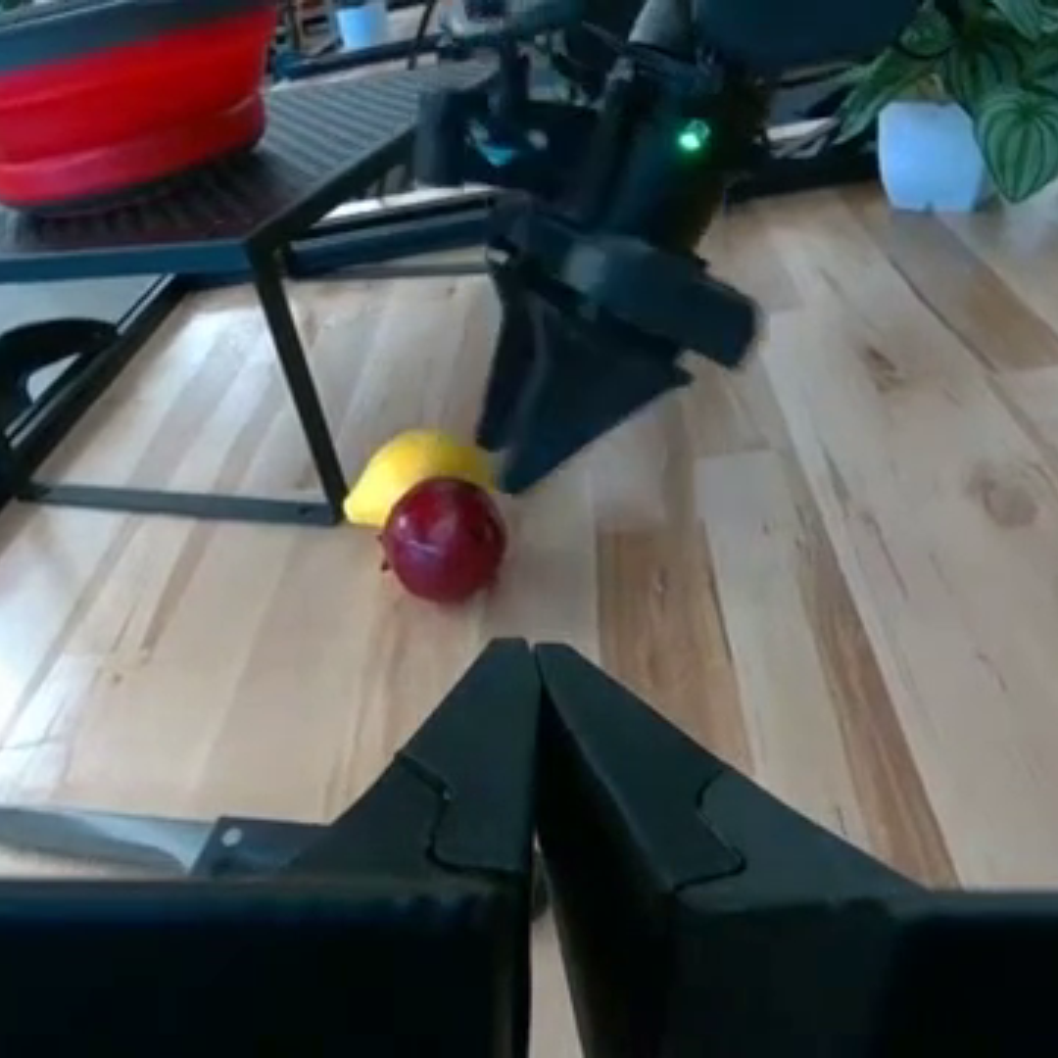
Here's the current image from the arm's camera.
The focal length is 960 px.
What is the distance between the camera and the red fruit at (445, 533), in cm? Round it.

36

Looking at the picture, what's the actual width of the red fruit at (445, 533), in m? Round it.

0.05

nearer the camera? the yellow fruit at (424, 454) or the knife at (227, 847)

knife

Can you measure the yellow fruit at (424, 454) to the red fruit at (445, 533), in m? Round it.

0.06

